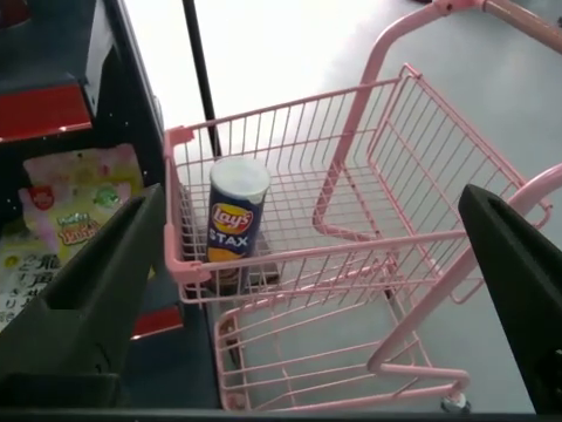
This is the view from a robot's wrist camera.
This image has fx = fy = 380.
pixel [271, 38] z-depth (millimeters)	2543
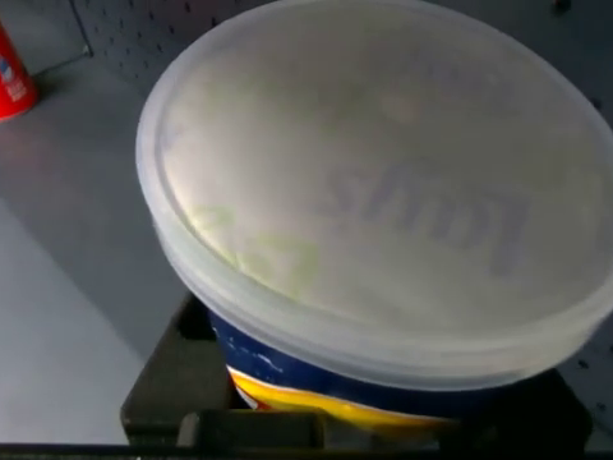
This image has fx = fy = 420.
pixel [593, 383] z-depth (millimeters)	227
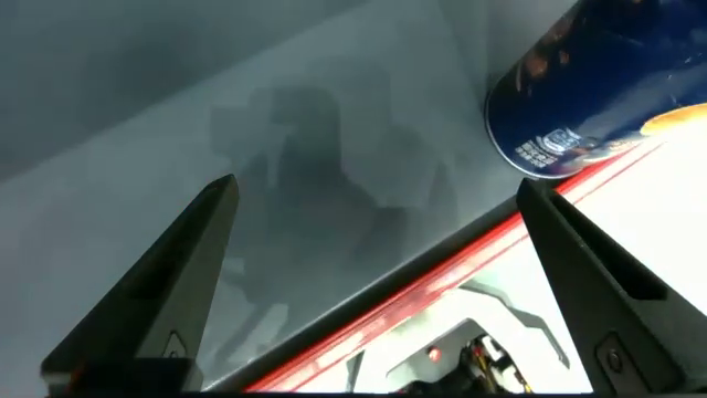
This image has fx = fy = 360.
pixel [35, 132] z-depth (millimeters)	188
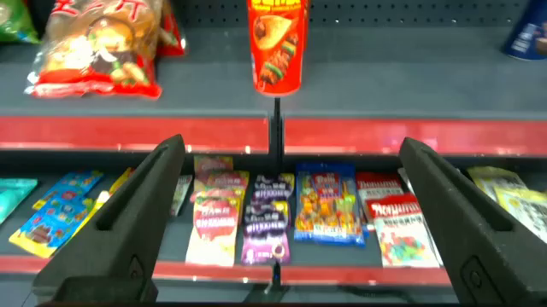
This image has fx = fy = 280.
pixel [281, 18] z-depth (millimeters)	301
